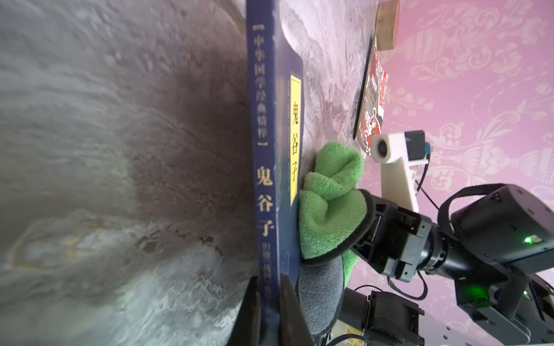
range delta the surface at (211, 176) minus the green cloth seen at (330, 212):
-89 mm
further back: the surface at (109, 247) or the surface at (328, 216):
the surface at (328, 216)
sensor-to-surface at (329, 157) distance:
230 mm
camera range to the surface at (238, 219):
140 mm
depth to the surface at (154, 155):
85 mm
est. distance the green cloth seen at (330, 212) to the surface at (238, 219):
102 mm
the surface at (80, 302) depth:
70 mm
